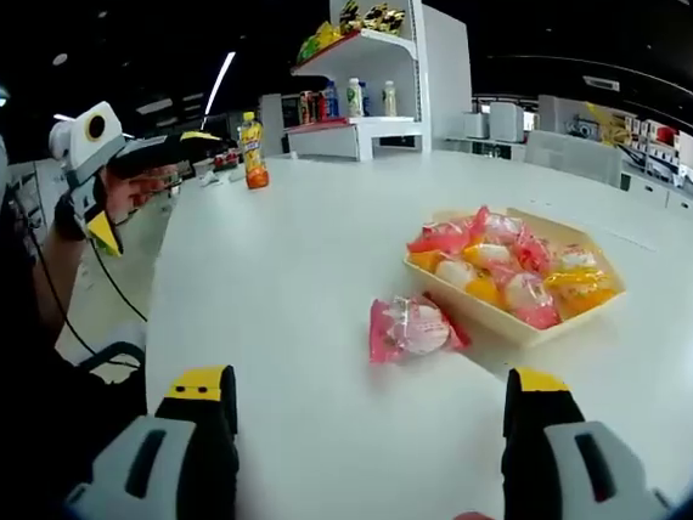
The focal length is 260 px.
- In this photo, does the point at x=379, y=346 lie less than 6 cm from the point the shot was taken from? Yes or no?
- No
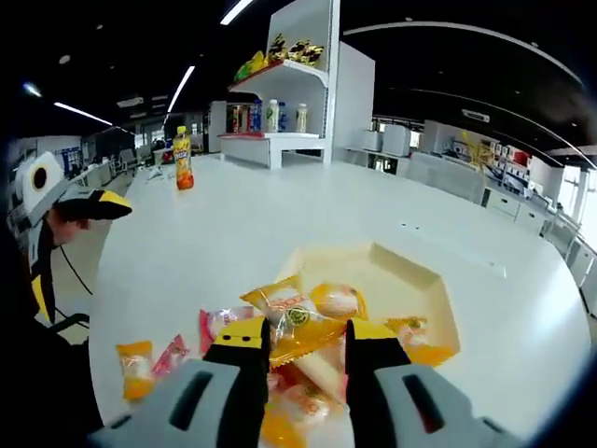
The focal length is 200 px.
- In this photo, does the point at x=334, y=228 lie less than 90 cm from the point the shot was taken from? Yes or no?
- Yes
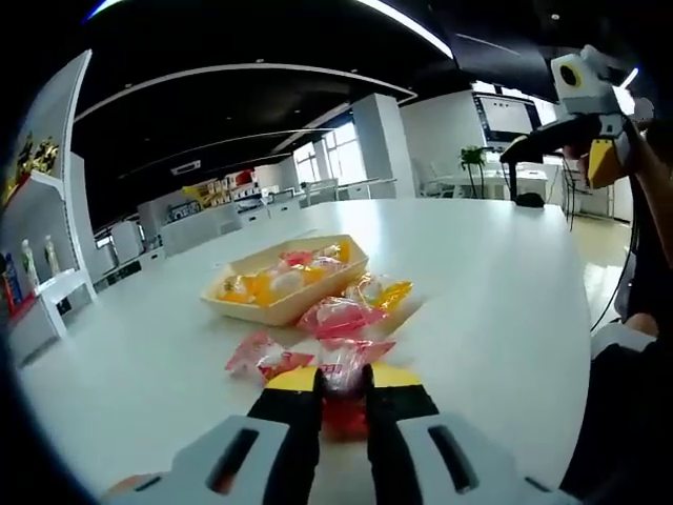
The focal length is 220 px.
- In this photo, does the point at x=353, y=187 lie less than 200 cm from the point the shot was taken from? Yes or no?
- No
